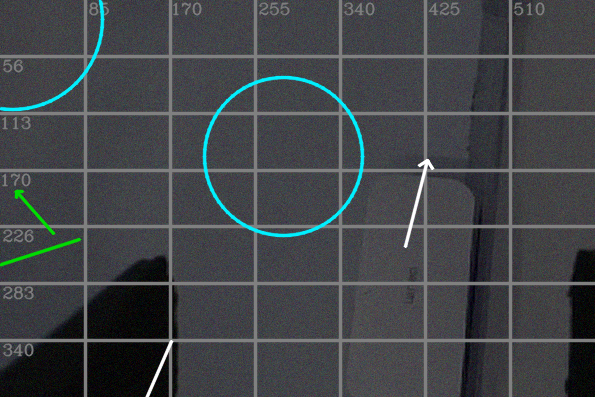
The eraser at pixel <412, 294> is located 0.31 meters from the end effector's fingertips.
